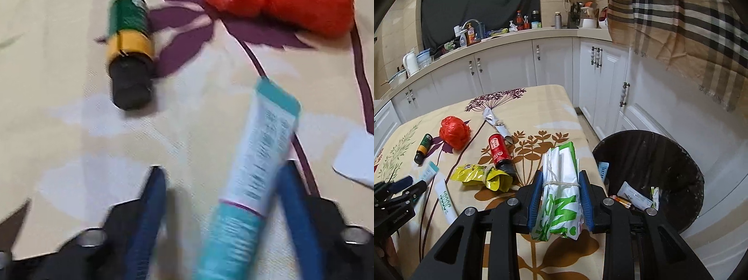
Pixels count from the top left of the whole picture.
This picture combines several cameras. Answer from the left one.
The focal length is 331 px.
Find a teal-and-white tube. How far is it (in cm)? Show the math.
Pixel: (251, 189)
Opposite edges: (227, 183), (273, 197)
Size in the image = √((273 - 227)² + (197 - 183)²) = 48 px
Physical size ≈ 1.8 cm
Depth = focal length × physical size / size in the image = 331 × 1.8 / 48 = 12.4 cm
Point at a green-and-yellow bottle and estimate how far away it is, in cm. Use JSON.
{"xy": [129, 49], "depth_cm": 15.2}
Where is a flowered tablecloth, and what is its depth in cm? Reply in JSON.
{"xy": [14, 65], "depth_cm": 18.3}
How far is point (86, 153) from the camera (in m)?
0.140
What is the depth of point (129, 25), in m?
0.163
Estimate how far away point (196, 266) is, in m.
0.101
